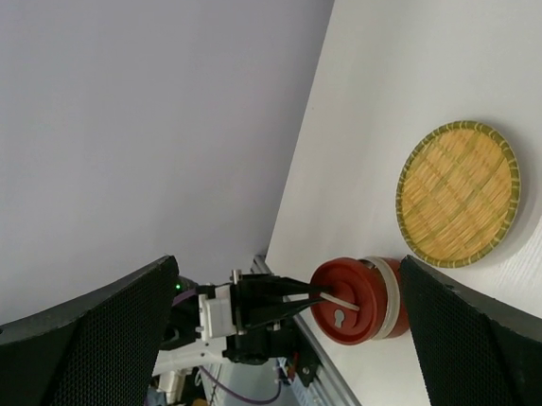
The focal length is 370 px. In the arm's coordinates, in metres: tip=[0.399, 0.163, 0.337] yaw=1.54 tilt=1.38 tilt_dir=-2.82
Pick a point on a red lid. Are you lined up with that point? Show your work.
Red lid: pixel (357, 283)
Spot straight below the gripper: right of the image
Offset right in the image ~ -0.257 m
Offset up in the image ~ 0.028 m
Image right, in the arm's axes = (cos(yaw), sin(yaw)) = (cos(1.54), sin(1.54)) = (0.031, 1.000)
Image up, in the arm's axes = (-sin(yaw), cos(yaw)) = (-1.000, 0.031)
Move = offset right * image right + offset up * image up = -0.257 * (0.031, 1.000) + 0.028 * (-1.000, 0.031) = (-0.036, -0.256) m
New position = tip + move = (0.399, 0.163) + (-0.036, -0.256) = (0.363, -0.093) m
Length of the move = sqrt((-0.036)**2 + (-0.256)**2) = 0.259 m
Lined up (within 0.02 m)? 0.259 >= 0.02, so no
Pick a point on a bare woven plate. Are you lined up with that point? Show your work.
Bare woven plate: pixel (458, 192)
Spot straight below the gripper: right of the image
Offset right in the image ~ -0.142 m
Offset up in the image ~ 0.131 m
Image right, in the arm's axes = (cos(yaw), sin(yaw)) = (cos(1.54), sin(1.54)) = (0.031, 1.000)
Image up, in the arm's axes = (-sin(yaw), cos(yaw)) = (-1.000, 0.031)
Move = offset right * image right + offset up * image up = -0.142 * (0.031, 1.000) + 0.131 * (-1.000, 0.031) = (-0.135, -0.138) m
New position = tip + move = (0.399, 0.163) + (-0.135, -0.138) = (0.264, 0.025) m
Length of the move = sqrt((-0.135)**2 + (-0.138)**2) = 0.193 m
Lined up (within 0.02 m)? 0.193 >= 0.02, so no
